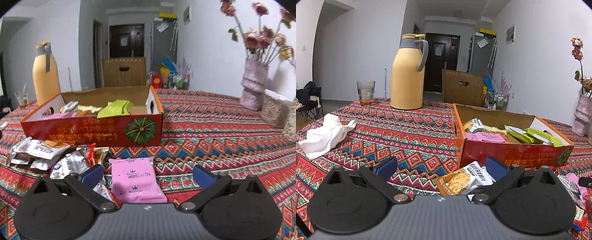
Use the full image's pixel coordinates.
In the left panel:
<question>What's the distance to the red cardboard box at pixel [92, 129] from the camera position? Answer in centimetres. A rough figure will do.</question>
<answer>about 24 cm</answer>
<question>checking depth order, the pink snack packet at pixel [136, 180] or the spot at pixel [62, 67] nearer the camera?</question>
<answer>the pink snack packet at pixel [136, 180]</answer>
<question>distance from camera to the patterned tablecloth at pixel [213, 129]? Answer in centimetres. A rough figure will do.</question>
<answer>about 33 cm</answer>
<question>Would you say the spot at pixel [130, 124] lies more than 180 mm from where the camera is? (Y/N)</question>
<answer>Y</answer>
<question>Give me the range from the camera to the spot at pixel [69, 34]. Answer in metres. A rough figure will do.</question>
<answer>about 1.86 m</answer>
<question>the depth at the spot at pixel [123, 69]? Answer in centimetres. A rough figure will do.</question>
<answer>about 109 cm</answer>
